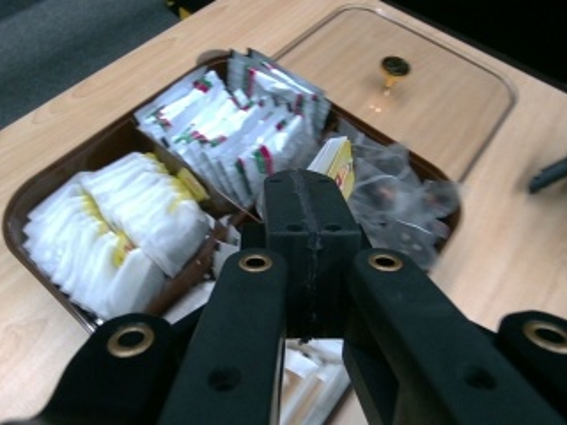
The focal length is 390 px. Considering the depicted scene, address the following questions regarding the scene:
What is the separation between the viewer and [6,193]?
0.325m

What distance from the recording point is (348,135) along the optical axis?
12.53 inches

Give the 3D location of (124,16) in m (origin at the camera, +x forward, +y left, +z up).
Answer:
(1.542, 0.649, 0.801)

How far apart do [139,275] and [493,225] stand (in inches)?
12.30

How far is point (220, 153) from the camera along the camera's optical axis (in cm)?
29.5

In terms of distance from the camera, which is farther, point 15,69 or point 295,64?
point 15,69

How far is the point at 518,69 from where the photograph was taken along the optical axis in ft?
1.604

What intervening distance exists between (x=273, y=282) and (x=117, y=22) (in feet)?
5.830

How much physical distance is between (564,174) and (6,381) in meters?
0.487

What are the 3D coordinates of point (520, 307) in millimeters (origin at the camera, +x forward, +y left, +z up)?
(323, -195, -78)

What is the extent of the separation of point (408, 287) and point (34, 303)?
303mm

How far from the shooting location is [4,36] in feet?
4.625

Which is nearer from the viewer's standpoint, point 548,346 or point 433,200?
point 548,346

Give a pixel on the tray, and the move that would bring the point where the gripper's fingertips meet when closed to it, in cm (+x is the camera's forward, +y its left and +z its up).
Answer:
(25, 190), offset (15.0, 18.7, 1.8)

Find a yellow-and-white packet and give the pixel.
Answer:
[333,160]

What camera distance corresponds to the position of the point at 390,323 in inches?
2.46

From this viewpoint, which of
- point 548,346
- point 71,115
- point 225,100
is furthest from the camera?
point 71,115

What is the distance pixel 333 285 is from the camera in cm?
8.9

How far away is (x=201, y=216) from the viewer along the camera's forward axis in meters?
0.307
